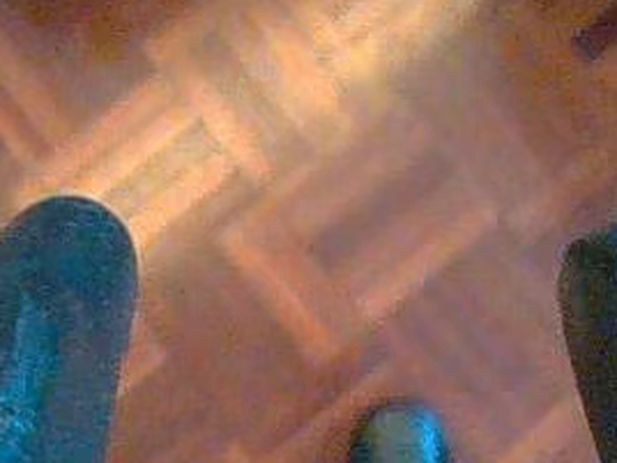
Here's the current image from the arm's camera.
Prompt: I'd like the distance from the camera to the spot at pixel (537, 24). I need it in centimetres. Roughly is fine. Say it as you would aloud.
Response: Sixty-nine centimetres

Prompt: What's the camera's distance to the spot at pixel (293, 385) in centimetres? Roughly is fine. Say it as you would aloud.
Response: Sixty-seven centimetres

Prompt: Camera-to-parquet floor at (300, 47) range in centimetres? Roughly is fine. Say it as you would aloud.
Response: Sixty-nine centimetres

Prompt: The spot at pixel (293, 385) is how far from the parquet floor at (300, 47) in centimetres? Roughly is fine. Say it as you would aloud.
Response: Twenty-five centimetres

